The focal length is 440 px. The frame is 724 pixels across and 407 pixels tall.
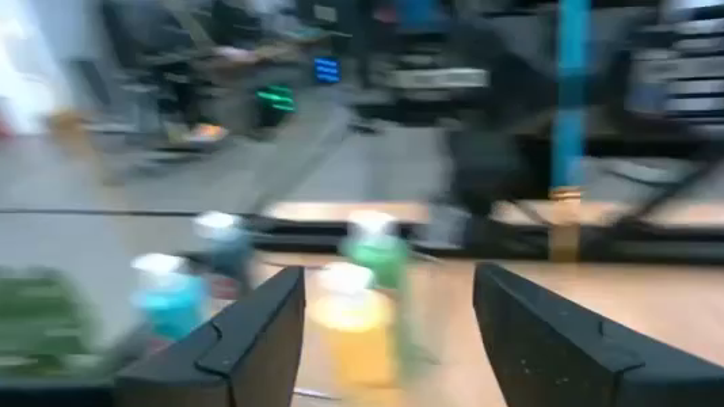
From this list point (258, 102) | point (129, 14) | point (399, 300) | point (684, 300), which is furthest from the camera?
point (258, 102)

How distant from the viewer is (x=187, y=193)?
10.949ft

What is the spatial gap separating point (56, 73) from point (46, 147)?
974 millimetres

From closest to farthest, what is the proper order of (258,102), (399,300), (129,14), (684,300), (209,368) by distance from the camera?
(209,368), (399,300), (684,300), (129,14), (258,102)

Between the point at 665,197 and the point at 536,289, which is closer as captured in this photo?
the point at 536,289

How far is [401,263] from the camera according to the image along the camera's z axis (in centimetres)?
37.7

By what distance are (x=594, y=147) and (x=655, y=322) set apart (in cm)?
44.0

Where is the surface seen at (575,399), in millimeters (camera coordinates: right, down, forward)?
(33, 30, 68)

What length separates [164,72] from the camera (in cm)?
419.7

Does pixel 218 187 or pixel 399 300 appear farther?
pixel 218 187

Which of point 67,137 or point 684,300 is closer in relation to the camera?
point 684,300

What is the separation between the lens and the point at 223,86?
4637 mm

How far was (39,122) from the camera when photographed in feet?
16.013

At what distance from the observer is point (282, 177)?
337.4cm

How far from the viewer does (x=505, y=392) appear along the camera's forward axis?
0.091 m

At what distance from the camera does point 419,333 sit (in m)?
0.483

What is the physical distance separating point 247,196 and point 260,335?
315.9cm

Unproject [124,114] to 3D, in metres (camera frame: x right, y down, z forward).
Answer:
(-2.361, -0.881, 4.234)

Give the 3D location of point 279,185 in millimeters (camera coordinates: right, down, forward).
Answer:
(-609, -135, 3229)

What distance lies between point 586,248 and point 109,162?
491.9 centimetres

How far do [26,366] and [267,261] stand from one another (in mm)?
422

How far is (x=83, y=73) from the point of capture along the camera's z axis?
4.113 meters

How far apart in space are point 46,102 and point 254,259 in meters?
5.628
